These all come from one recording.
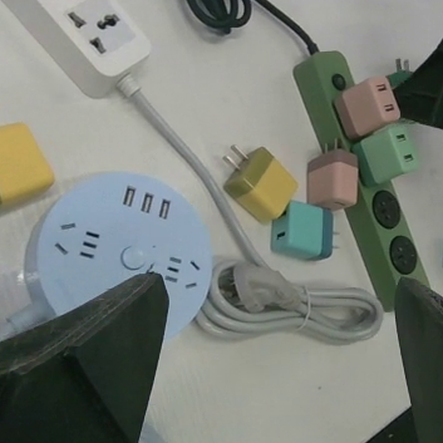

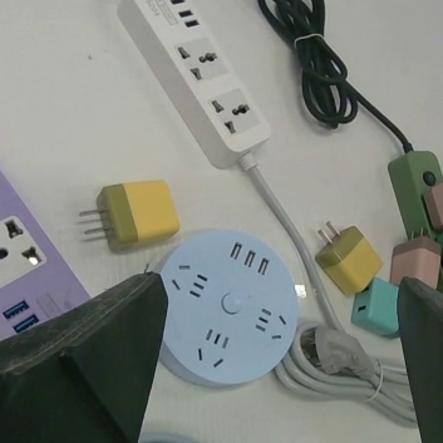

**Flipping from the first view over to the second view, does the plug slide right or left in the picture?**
right

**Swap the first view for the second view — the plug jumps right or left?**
right

